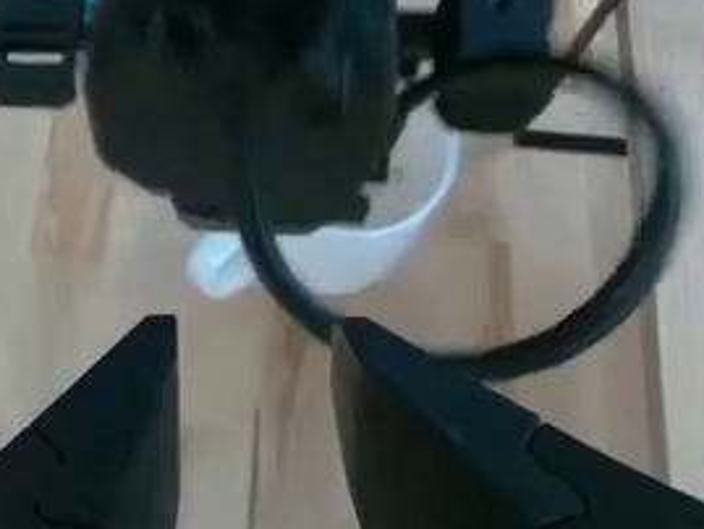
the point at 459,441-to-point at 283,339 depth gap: 14.9 in
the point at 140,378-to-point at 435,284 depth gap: 15.6 in
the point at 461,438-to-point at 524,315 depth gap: 15.8 in
